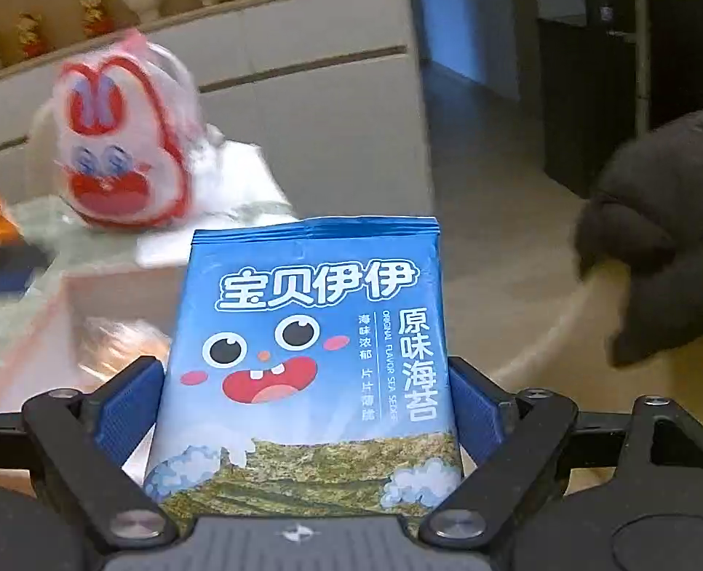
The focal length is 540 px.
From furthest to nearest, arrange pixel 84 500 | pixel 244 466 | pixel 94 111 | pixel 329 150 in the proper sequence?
pixel 329 150 → pixel 94 111 → pixel 244 466 → pixel 84 500

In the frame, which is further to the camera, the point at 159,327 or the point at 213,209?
the point at 213,209

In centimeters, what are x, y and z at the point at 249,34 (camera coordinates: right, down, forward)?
(-25.3, -63.7, 125.7)

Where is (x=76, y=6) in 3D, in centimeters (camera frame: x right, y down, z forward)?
(-80.9, -82.6, 130.7)

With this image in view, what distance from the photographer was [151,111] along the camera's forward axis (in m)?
0.52

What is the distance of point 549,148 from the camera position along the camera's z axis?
2.21 m

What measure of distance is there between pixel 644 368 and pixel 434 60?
139.57 inches

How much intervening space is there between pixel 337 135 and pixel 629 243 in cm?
110.1

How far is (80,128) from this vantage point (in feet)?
1.75

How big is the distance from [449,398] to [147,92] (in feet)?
1.67

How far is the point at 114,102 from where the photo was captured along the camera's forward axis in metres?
0.51

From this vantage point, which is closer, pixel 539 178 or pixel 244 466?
pixel 244 466

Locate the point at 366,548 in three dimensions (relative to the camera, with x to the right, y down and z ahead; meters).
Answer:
(0.002, 0.030, 0.056)

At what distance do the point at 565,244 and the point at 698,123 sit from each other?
1507 millimetres

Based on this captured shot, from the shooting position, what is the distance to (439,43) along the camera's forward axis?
335.7 cm

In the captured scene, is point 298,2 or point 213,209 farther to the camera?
point 298,2

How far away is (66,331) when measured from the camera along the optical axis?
0.38m

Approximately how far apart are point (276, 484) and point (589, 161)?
2.22m

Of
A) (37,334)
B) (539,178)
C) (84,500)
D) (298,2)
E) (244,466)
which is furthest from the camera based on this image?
(539,178)

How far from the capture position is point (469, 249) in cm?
191.3

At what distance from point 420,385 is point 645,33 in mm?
2153

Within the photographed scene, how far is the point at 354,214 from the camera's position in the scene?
1.56 meters

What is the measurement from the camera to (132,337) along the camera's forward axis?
357mm
